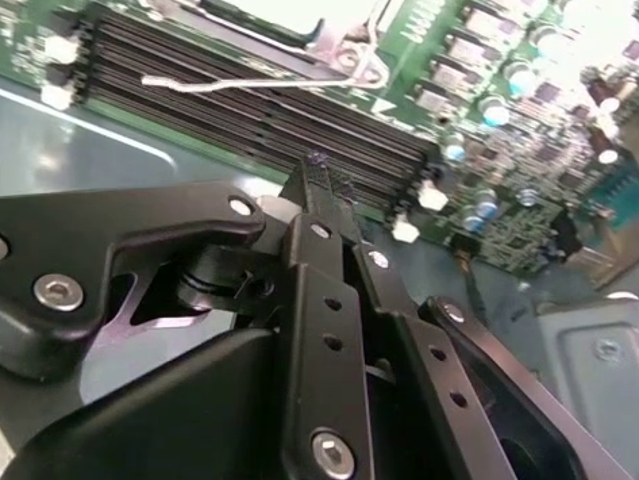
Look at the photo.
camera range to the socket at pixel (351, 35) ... 7.1 inches
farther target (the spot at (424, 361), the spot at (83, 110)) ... the spot at (83, 110)
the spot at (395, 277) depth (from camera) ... 4.8 inches
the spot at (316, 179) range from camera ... 5.9 inches
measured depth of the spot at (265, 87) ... 7.9 inches
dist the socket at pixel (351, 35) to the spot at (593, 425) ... 5.8 inches
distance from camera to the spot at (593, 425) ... 6.8 inches
